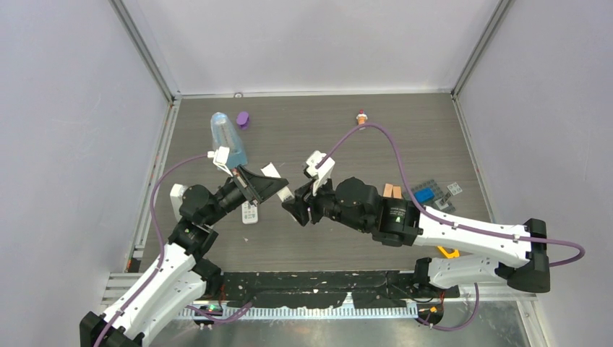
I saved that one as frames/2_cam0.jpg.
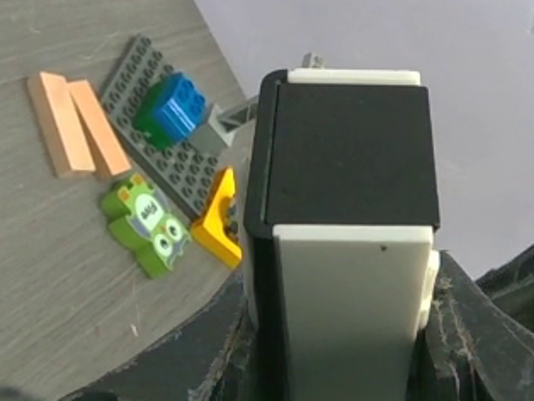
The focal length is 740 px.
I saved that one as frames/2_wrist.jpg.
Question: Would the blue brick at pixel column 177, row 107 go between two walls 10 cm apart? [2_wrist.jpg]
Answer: Yes

